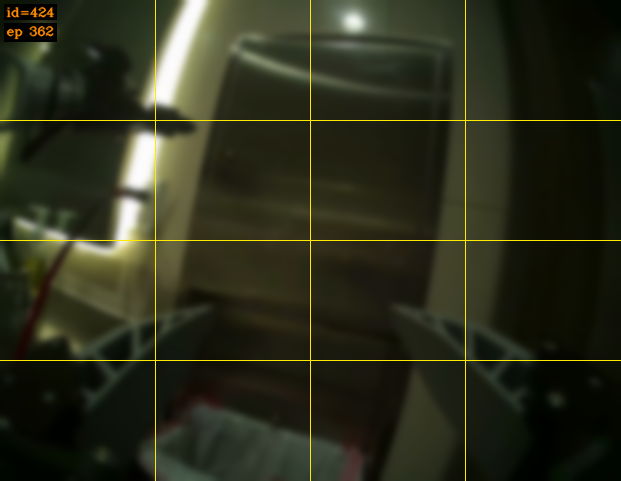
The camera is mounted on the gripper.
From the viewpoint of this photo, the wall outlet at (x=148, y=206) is 49.7 cm away.
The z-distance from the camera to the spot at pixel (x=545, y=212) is 37.0 cm.
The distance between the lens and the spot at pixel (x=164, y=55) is 49.4 cm.
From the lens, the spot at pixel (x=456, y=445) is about 39.6 cm away.
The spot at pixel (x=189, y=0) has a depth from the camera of 50.7 cm.
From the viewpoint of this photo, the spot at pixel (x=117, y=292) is 50.7 cm away.
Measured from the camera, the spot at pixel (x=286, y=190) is 44.9 cm away.
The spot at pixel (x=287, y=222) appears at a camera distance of 44.6 cm.
